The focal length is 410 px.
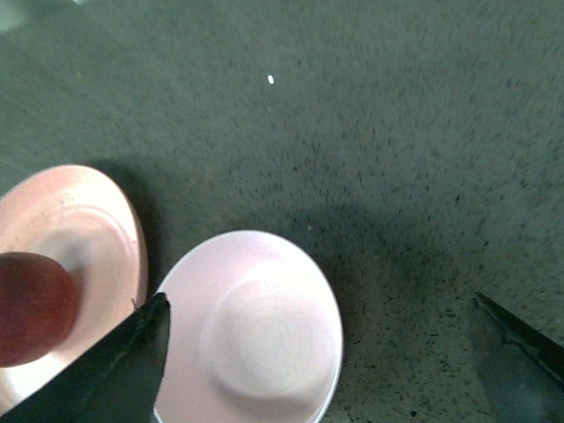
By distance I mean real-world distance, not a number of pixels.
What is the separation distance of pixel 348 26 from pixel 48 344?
1.109 feet

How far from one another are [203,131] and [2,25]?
447mm

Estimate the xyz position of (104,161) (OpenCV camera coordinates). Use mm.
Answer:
(-174, -49, 400)

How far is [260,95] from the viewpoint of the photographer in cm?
34.6

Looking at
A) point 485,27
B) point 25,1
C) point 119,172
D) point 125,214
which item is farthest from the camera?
point 25,1

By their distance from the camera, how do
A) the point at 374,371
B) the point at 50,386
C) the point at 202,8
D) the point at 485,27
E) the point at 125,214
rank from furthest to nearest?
the point at 202,8 > the point at 125,214 > the point at 485,27 > the point at 374,371 > the point at 50,386

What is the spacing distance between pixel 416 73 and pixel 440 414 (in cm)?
22.1

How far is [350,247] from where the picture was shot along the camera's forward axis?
262 millimetres

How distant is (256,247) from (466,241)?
0.122 m

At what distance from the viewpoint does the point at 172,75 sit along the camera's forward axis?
407 millimetres

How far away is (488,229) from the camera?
0.231m

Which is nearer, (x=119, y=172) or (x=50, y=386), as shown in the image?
(x=50, y=386)

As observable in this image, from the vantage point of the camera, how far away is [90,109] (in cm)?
44.6

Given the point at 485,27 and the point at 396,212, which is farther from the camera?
the point at 485,27

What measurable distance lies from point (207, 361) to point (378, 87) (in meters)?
0.225

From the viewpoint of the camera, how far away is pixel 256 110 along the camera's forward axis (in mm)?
342

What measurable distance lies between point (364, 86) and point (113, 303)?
256mm

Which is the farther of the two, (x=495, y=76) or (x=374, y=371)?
(x=495, y=76)

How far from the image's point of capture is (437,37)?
295 mm

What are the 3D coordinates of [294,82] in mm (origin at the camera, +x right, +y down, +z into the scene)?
(10, -106, 336)

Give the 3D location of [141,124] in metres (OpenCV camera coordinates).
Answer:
(-0.138, -0.085, 0.398)

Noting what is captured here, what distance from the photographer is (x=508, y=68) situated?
0.866ft

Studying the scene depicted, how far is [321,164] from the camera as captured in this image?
0.968ft
